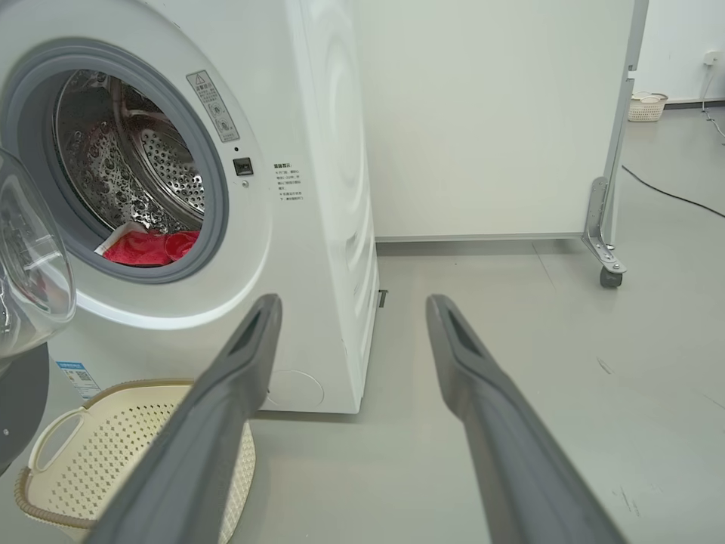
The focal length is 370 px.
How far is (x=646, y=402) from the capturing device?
0.617 m

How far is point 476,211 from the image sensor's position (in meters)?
1.001

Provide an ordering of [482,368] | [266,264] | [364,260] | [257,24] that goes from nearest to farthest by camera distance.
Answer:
[482,368] < [257,24] < [266,264] < [364,260]

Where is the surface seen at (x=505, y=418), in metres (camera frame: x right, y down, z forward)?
(0.027, 0.028, 0.073)

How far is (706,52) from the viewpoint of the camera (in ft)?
6.943

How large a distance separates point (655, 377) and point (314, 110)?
2.306 feet

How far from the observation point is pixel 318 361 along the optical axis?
0.560 m

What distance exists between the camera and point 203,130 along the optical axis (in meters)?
0.410

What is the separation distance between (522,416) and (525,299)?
34.81 inches

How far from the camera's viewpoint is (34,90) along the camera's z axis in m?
0.409

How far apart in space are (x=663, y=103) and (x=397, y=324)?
7.300ft

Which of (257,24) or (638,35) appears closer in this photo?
(257,24)

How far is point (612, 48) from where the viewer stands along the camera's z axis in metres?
0.769

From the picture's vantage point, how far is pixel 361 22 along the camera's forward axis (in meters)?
0.795

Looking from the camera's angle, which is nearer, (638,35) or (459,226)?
(638,35)

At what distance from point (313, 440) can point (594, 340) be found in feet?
1.853

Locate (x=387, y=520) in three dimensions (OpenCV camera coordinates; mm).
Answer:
(33, 329, 497)

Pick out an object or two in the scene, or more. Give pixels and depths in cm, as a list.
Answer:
- clothes [150,245]: 56.0 cm
- cream basket [66,453]: 49.3 cm
